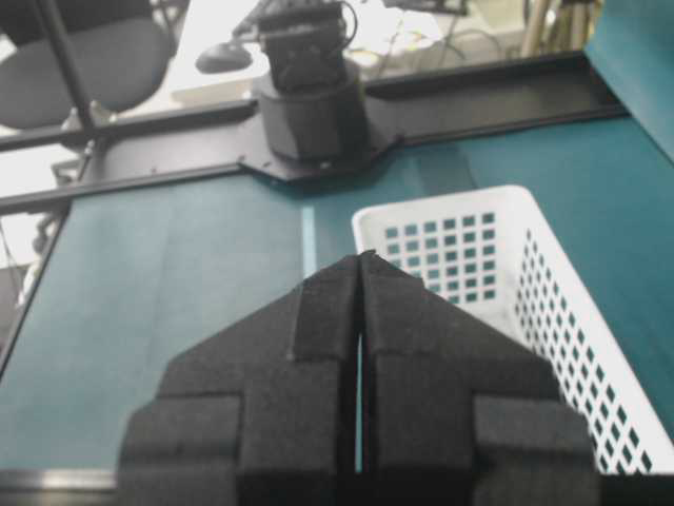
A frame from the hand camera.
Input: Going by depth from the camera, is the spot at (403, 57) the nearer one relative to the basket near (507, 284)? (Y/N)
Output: N
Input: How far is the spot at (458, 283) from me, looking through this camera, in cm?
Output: It's roughly 59.0 cm from the lens.
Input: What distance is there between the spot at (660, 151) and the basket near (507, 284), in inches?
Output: Roughly 11.9 in in a straight line.
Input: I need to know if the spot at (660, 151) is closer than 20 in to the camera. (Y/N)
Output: N
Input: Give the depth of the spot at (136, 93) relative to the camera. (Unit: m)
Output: It's roughly 1.551 m from the lens.
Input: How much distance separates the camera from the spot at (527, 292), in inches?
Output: Depth: 21.3 in.
